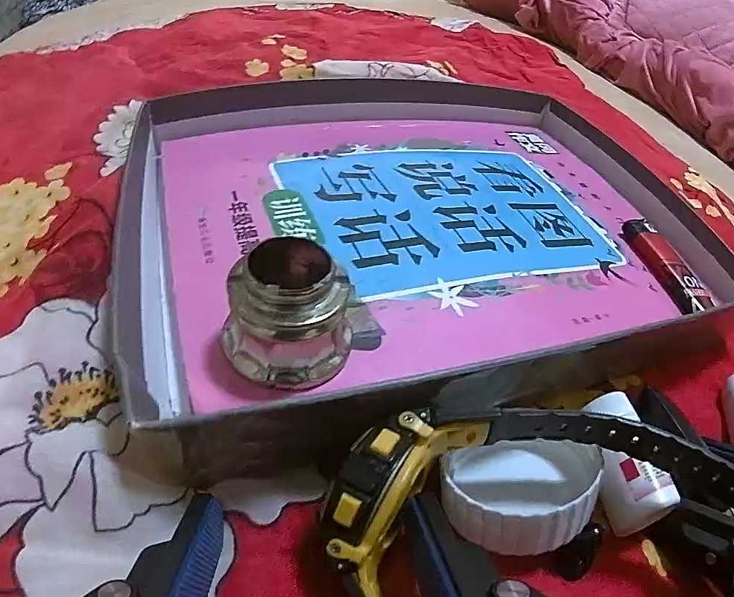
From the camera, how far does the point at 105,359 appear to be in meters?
0.130

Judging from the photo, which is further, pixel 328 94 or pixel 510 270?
pixel 328 94

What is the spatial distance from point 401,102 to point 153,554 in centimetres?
29.8

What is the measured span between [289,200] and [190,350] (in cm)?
9.6

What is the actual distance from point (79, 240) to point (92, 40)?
483 mm

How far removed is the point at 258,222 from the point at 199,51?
1.007 feet

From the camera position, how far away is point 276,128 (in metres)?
0.268

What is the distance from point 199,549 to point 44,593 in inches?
1.87

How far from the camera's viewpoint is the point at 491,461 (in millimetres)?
123

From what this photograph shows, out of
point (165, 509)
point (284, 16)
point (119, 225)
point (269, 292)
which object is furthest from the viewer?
point (284, 16)

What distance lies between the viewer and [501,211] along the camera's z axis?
0.751ft

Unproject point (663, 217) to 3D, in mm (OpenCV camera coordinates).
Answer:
(192, -61, 250)

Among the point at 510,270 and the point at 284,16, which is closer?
the point at 510,270

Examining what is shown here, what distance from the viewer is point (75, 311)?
14.1 centimetres

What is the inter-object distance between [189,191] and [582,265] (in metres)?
0.196

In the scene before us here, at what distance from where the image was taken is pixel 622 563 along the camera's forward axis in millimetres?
113

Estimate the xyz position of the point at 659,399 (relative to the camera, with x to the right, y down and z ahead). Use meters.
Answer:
(0.111, 0.032, 0.144)

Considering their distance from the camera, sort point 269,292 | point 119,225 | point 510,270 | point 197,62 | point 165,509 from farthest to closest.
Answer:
point 197,62 > point 510,270 > point 119,225 > point 269,292 > point 165,509

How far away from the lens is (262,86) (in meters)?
0.257

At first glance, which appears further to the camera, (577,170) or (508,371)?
(577,170)

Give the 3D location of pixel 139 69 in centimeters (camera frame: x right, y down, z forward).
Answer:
(-20.2, -22.9, 35.5)

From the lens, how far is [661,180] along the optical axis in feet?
0.818

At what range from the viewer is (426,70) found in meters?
0.367
